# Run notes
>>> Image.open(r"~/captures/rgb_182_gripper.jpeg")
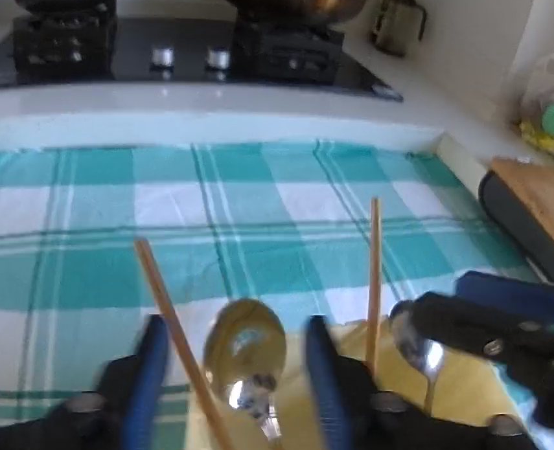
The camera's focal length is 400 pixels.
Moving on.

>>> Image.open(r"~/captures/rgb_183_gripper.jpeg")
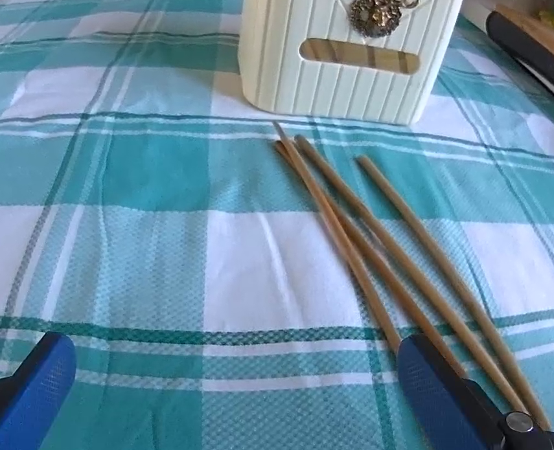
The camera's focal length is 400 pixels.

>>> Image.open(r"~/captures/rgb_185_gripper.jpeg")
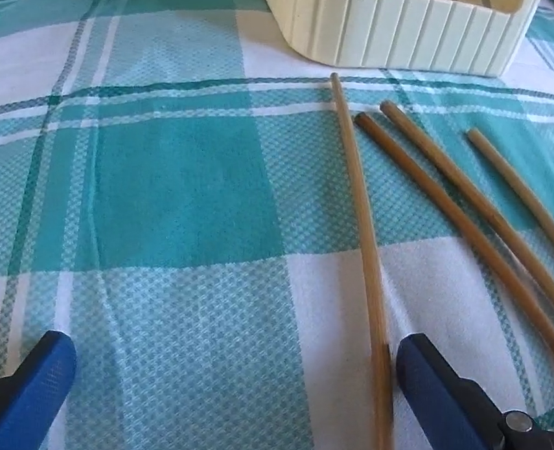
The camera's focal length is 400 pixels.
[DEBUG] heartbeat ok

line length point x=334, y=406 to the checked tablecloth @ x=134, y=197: 9.9 centimetres
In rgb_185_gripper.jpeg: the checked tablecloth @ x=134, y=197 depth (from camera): 14.0 centimetres
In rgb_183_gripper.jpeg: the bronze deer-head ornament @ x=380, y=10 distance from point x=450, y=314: 20.2 centimetres
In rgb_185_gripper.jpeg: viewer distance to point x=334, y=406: 10.7 centimetres
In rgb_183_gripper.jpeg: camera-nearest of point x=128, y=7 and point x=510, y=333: Point x=510, y=333
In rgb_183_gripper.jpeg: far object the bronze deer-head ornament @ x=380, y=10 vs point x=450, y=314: The bronze deer-head ornament @ x=380, y=10
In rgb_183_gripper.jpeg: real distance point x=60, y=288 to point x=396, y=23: 27.3 centimetres
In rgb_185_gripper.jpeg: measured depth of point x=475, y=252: 14.2 centimetres
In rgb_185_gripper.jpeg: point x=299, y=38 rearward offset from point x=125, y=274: 7.3 centimetres
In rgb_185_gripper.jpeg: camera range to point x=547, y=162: 18.2 centimetres
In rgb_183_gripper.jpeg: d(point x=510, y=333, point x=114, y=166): 26.2 centimetres
